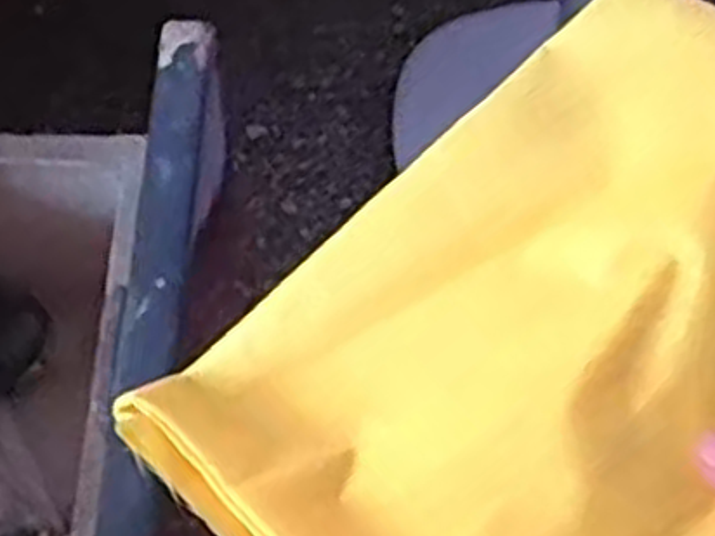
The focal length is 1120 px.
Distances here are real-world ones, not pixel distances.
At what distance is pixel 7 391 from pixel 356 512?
9.69 inches

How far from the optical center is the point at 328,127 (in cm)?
139.1

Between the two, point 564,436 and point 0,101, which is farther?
point 0,101

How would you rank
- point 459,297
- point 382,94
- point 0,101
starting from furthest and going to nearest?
point 382,94 → point 0,101 → point 459,297

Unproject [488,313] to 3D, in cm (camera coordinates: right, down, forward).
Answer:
(3.9, 1.4, 33.2)

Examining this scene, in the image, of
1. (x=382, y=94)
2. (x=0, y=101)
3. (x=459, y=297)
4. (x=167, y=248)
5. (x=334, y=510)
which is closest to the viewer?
(x=334, y=510)

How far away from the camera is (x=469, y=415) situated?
315 mm

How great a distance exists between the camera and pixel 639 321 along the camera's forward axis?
1.036 ft

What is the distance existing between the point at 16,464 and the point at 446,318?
0.231 m

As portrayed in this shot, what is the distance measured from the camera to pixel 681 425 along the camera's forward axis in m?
0.303

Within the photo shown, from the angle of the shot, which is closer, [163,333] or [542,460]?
[542,460]

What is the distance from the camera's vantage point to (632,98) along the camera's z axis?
0.354m

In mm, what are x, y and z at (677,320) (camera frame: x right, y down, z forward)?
(91, 15, 315)

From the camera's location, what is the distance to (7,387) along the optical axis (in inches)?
19.36

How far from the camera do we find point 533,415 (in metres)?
0.309

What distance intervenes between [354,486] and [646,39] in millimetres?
174

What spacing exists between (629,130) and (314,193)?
0.977 meters

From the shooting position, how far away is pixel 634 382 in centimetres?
30.9

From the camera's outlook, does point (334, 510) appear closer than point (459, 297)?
Yes

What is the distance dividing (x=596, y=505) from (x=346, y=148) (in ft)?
3.578

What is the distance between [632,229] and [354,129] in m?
1.067

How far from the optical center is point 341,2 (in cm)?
155.3

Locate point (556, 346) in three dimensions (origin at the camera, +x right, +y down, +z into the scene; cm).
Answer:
(5.7, 2.3, 31.9)
